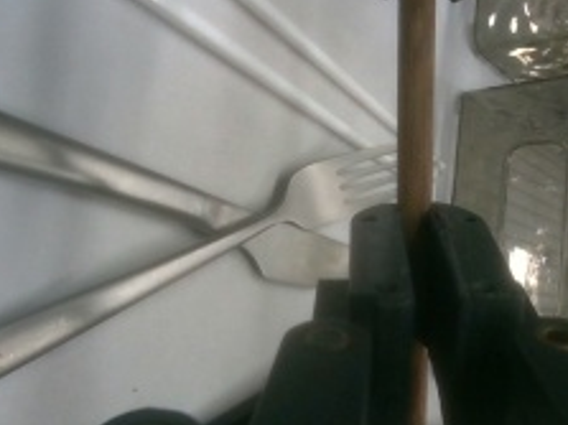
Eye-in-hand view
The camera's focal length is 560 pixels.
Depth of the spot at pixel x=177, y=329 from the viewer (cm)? 17 centimeters.
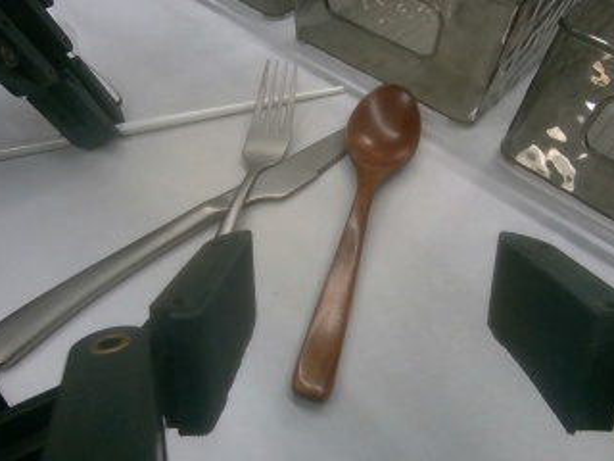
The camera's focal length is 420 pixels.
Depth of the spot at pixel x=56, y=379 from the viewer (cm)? 16 centimeters.
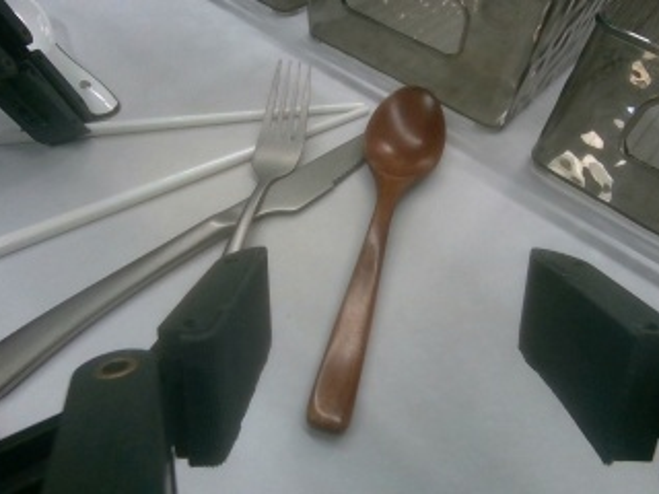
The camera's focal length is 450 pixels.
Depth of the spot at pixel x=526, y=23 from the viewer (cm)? 20 centimeters.
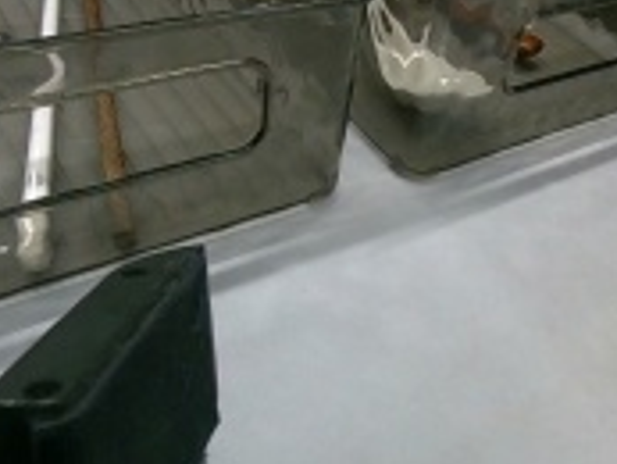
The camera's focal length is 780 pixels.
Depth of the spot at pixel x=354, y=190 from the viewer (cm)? 27 centimeters.
